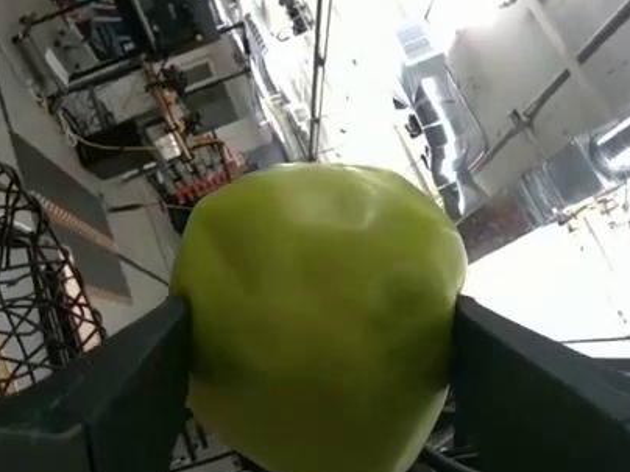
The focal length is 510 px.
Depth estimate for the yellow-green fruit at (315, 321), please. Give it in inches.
3.6
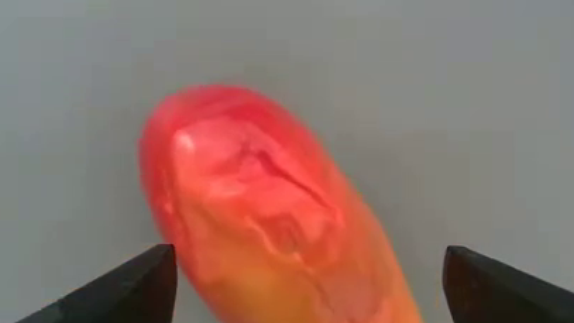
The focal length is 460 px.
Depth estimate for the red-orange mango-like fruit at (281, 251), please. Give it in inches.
4.9
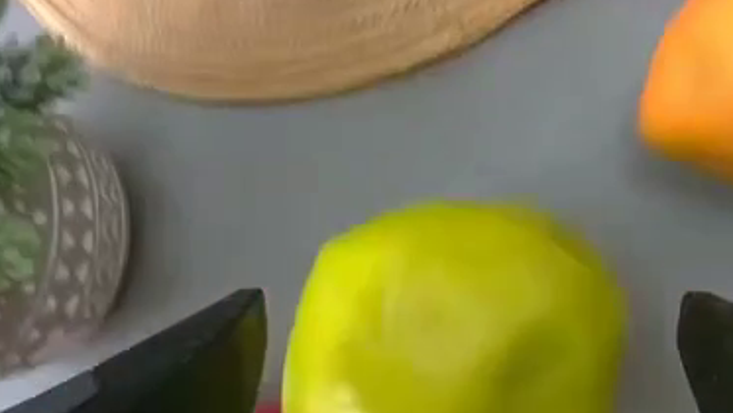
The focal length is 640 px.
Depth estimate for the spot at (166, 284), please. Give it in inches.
8.7
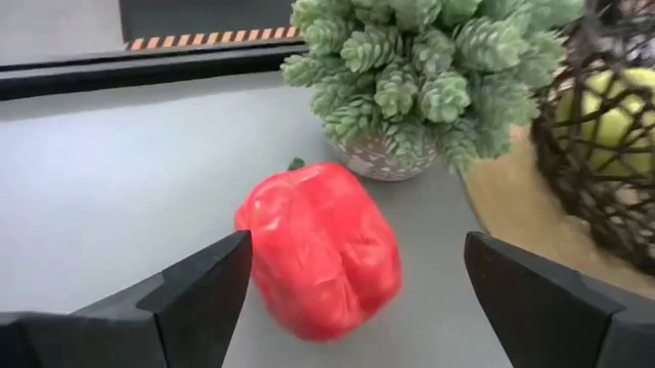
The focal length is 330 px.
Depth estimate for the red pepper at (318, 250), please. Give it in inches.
5.6
